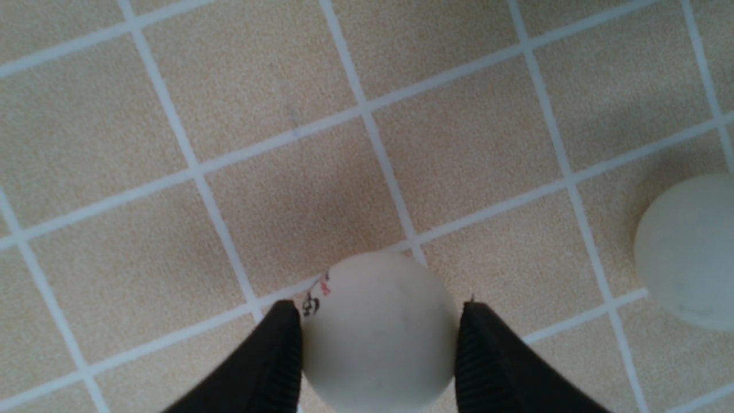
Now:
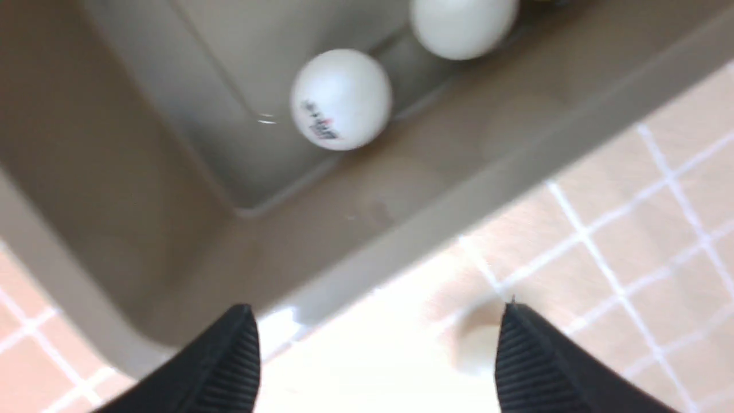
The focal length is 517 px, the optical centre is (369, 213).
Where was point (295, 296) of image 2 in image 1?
out of view
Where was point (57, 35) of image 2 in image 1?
out of view
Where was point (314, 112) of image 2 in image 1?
moved
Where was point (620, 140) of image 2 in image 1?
out of view
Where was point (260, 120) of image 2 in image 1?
out of view
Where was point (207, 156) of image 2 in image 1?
out of view
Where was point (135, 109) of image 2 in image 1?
out of view
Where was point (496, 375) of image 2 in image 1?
on the gripper
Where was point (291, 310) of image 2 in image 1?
out of view
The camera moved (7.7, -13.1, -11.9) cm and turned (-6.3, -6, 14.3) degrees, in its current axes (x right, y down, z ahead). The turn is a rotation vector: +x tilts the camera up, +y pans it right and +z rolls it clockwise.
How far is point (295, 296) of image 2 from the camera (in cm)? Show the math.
Same point in image 1: out of view, so can't triangulate
Depth ≈ 15.4 cm
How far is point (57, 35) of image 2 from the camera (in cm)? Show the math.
Same point in image 1: out of view, so can't triangulate
Depth ≈ 18.7 cm
